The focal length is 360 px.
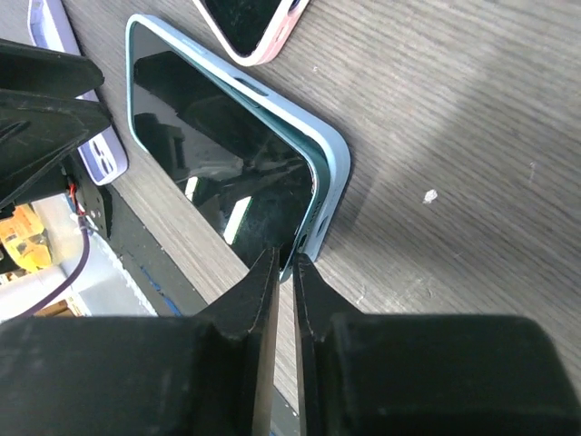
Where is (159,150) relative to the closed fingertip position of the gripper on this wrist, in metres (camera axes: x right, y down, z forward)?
(-0.076, -0.058, 0.061)

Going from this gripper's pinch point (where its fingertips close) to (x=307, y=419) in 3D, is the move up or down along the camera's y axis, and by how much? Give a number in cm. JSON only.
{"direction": "down", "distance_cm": 2.6}

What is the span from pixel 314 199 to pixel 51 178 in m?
0.359

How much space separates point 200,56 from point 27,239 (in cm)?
78.9

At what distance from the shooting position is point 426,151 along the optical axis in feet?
0.364

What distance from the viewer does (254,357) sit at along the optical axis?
0.214ft

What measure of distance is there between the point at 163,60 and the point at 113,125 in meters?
0.134

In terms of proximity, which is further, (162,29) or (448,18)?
(162,29)

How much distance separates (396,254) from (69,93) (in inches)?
8.16

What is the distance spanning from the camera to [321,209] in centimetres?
13.6

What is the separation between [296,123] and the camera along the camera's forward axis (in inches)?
5.07

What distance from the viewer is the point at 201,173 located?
187mm

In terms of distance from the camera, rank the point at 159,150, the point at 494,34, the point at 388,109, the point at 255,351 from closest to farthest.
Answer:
the point at 255,351
the point at 494,34
the point at 388,109
the point at 159,150

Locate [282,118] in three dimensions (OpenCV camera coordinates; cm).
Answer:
(-0.3, -3.7, 13.2)

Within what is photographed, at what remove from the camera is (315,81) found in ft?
0.429

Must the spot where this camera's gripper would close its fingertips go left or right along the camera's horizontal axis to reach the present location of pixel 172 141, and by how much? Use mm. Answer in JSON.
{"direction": "left", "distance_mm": 64}

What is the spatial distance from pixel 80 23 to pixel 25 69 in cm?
9.1

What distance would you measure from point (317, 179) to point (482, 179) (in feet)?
0.171

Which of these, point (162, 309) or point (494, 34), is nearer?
point (494, 34)

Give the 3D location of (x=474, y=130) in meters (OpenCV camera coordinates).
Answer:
(0.051, -0.024, 0.099)

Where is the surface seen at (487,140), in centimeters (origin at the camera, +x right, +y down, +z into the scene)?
(5.4, -2.1, 9.7)

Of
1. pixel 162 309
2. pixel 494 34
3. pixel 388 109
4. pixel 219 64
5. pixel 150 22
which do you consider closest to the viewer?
pixel 494 34

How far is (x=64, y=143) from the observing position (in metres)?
0.182

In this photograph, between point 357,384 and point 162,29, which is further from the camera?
point 162,29

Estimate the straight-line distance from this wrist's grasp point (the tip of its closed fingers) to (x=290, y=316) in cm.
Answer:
6.3

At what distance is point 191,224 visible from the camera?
24.6 cm

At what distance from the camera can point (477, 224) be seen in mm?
108
